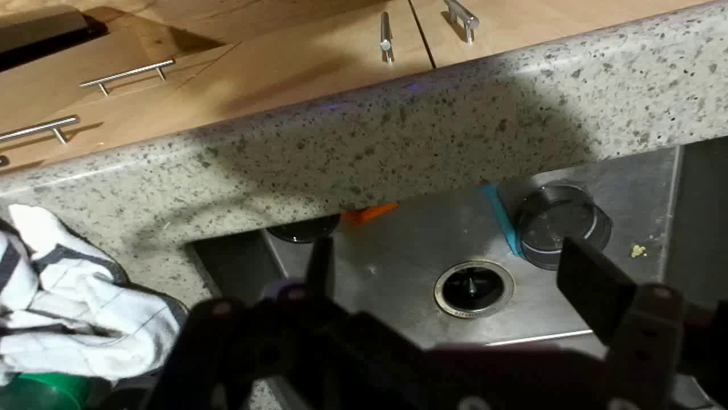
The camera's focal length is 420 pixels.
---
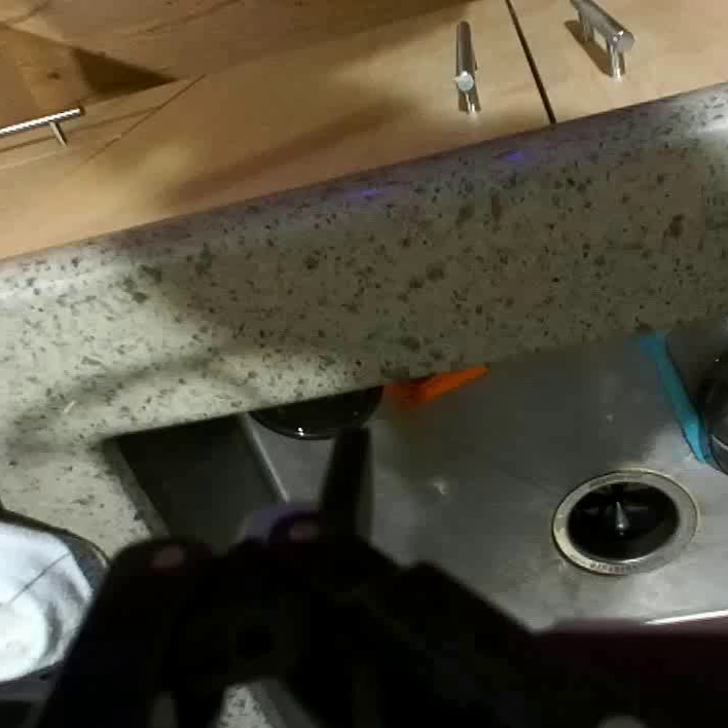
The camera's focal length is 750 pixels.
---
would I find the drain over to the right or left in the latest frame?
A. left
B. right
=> B.
